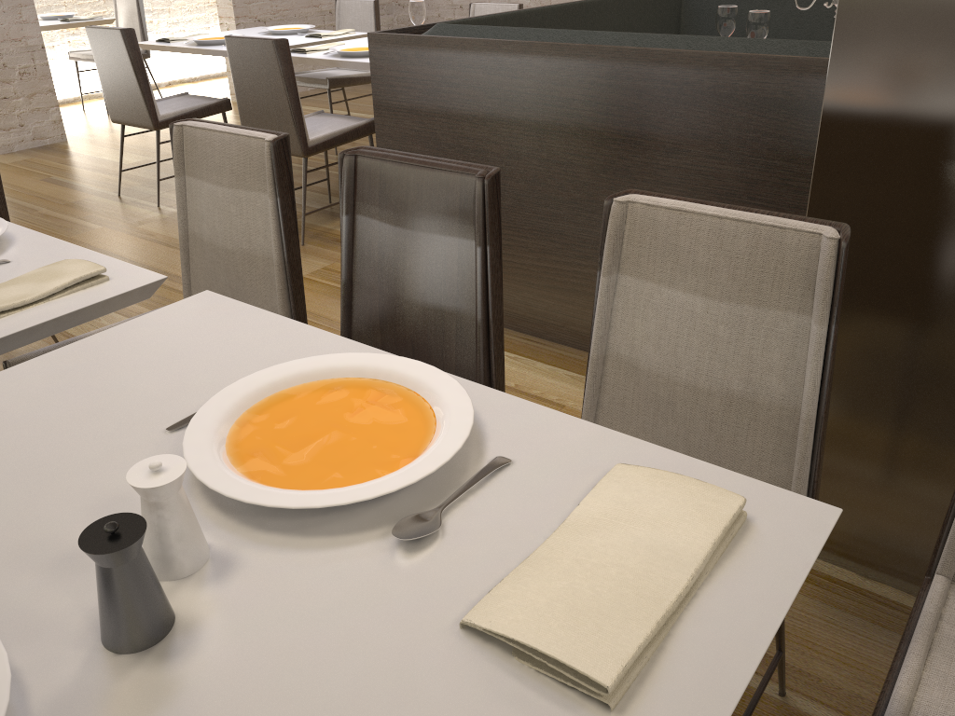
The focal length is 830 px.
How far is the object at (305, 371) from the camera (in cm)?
93.8
